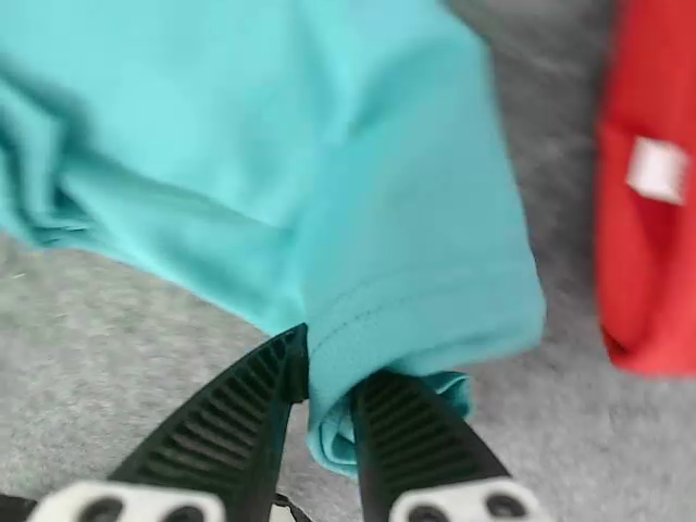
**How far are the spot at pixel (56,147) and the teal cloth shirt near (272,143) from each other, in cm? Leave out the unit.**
7.4

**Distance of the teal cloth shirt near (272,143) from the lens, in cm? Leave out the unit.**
16.7

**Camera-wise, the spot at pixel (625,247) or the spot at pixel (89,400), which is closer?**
spot at pixel (625,247)

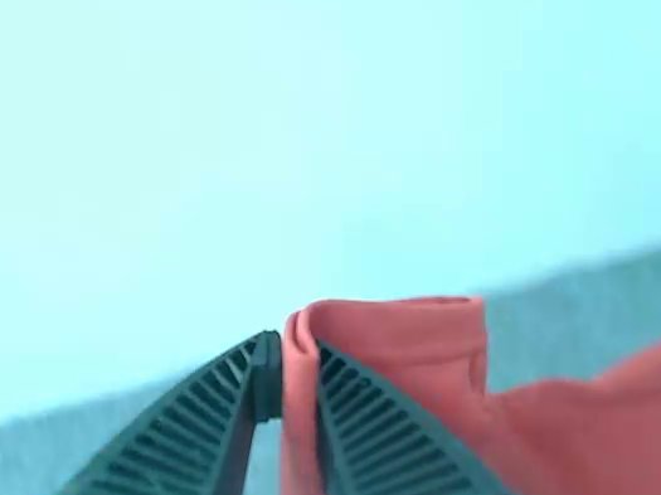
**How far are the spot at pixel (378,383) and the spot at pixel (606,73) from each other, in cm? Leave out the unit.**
49.8

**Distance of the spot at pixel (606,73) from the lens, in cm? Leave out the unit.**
51.0

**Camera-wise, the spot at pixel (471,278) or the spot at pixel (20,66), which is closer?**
spot at pixel (20,66)

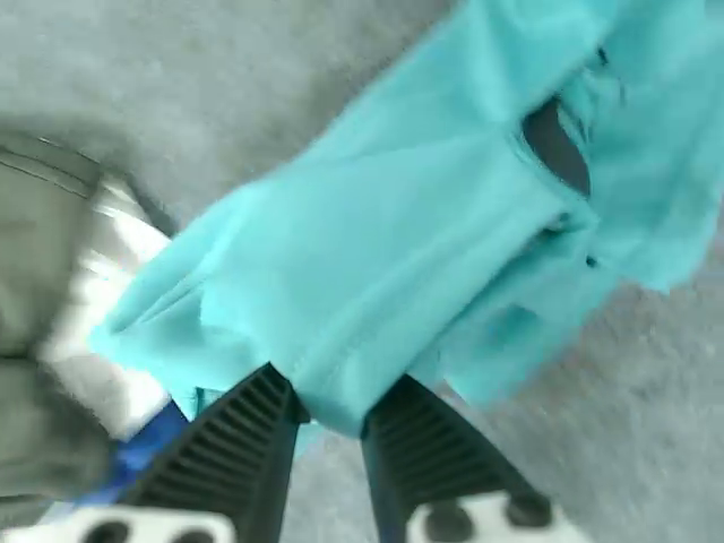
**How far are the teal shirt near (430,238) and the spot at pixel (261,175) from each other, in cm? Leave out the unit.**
15.5

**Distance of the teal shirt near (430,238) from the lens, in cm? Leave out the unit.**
12.2

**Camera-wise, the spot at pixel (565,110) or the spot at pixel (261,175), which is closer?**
spot at pixel (565,110)

